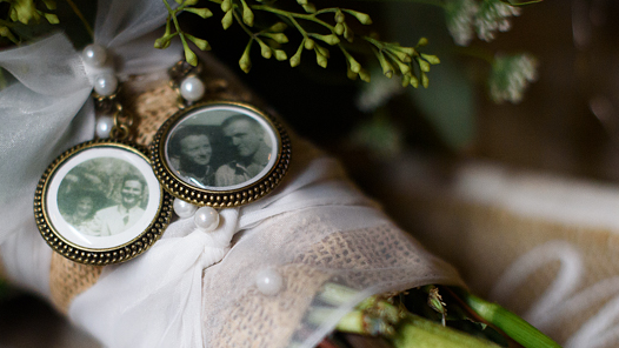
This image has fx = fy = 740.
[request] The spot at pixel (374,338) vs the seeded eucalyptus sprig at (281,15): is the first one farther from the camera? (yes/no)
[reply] No
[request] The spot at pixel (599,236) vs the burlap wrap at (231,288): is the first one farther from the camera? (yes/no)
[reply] Yes
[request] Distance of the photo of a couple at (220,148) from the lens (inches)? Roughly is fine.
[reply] 7 inches
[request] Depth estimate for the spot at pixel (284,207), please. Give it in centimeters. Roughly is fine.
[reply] 17 centimeters
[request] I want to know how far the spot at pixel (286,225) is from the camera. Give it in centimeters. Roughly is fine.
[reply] 17 centimeters
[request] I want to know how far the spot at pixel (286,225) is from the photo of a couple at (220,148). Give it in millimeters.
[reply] 24 millimeters
